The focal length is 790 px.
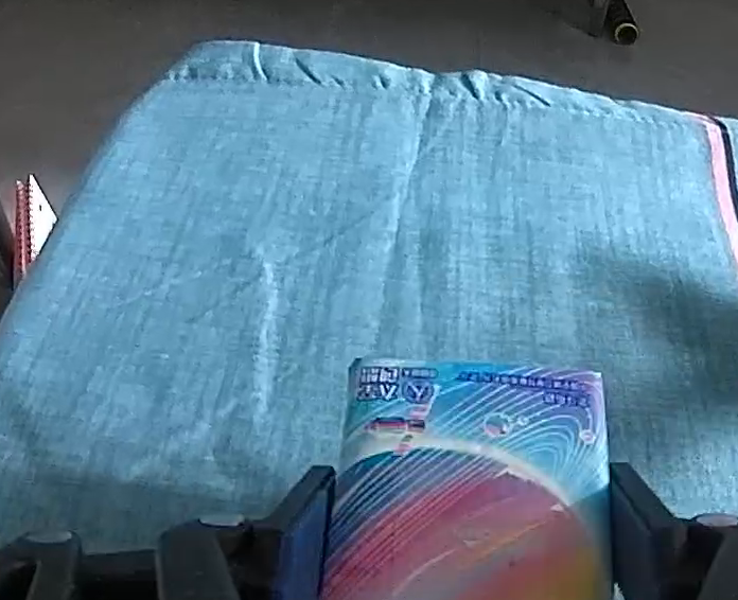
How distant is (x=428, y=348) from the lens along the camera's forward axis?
0.236 metres

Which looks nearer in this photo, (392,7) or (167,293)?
(167,293)

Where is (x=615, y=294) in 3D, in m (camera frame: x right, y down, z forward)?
(0.081, -0.002, 0.253)

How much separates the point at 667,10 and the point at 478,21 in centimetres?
36.5

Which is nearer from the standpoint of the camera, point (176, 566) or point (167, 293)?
point (176, 566)

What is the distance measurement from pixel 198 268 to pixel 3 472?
0.307 ft

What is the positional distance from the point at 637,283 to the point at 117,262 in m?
0.176

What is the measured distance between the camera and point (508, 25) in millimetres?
1169

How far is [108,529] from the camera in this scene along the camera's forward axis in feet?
0.619

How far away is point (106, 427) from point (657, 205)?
0.210m

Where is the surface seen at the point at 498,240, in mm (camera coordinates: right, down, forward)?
(45, -21, 270)

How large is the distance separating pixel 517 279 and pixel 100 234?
0.477ft

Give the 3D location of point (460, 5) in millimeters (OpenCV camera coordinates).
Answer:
(139, -473, 1205)

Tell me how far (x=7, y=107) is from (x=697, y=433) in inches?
41.54

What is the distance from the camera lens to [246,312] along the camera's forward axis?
0.244m

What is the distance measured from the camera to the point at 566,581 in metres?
0.120

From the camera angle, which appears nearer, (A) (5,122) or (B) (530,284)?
(B) (530,284)

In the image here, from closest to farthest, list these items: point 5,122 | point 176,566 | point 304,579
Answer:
point 176,566, point 304,579, point 5,122

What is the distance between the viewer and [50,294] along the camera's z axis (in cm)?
24.7

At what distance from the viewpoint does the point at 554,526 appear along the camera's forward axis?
12.6 centimetres

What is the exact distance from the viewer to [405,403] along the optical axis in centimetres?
14.4

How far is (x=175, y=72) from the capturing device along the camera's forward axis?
13.23 inches

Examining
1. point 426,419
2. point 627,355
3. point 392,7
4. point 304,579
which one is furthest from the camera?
point 392,7
